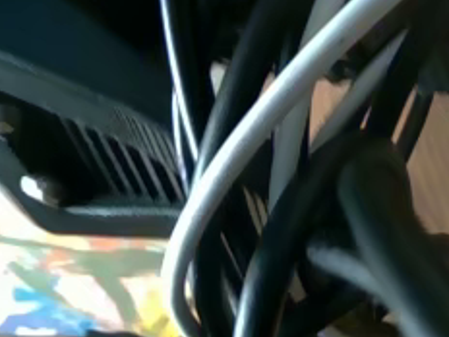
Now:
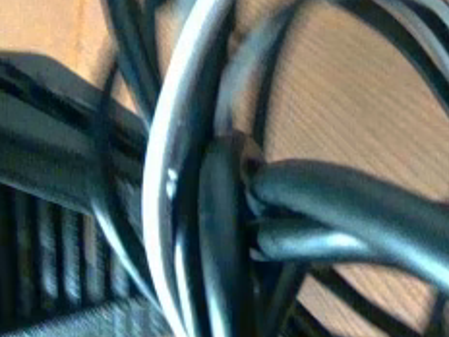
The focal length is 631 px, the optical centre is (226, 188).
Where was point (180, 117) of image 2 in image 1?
moved
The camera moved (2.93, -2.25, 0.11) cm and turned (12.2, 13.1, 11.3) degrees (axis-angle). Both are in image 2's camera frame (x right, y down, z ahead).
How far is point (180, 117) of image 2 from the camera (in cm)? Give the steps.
Same point in image 1: it moved, so can't triangulate
Depth ≈ 9.7 cm
